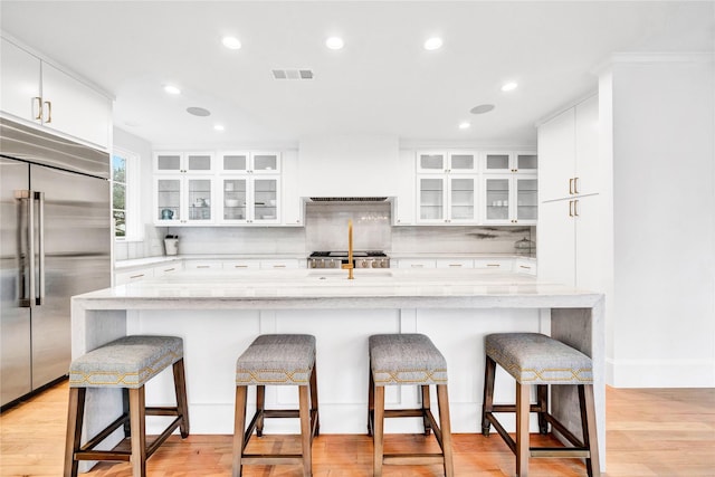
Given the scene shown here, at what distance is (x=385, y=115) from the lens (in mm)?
3654

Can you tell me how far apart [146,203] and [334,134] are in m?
2.69

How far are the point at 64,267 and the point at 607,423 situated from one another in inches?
149

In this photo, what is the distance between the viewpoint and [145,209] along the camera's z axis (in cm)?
457

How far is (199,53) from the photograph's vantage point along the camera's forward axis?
2383 mm

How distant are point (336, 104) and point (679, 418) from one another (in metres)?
3.45

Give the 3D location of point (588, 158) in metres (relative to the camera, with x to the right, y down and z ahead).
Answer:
(2.03, -0.71, 3.01)

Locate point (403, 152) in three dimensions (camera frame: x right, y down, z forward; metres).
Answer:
(0.64, -1.18, 4.70)

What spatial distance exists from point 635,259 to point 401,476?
227cm

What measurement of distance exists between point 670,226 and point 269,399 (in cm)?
303

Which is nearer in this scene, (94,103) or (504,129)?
(94,103)

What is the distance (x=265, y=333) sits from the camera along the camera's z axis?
1.85 meters

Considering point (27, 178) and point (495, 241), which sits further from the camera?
point (495, 241)

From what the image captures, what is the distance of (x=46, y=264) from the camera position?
2412 mm

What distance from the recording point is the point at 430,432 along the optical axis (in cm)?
190

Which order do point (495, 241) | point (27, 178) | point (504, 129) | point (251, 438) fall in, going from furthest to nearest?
point (495, 241) → point (504, 129) → point (27, 178) → point (251, 438)

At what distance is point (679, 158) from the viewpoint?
2.52 meters

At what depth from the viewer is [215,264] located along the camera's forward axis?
4.64 meters

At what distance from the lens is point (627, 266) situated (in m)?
2.52

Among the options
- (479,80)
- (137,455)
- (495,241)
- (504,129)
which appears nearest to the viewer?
(137,455)

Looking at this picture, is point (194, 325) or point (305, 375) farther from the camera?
point (194, 325)

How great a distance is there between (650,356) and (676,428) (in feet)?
2.26

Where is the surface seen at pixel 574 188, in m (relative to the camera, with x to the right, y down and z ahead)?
(1.99, -0.46, 3.13)
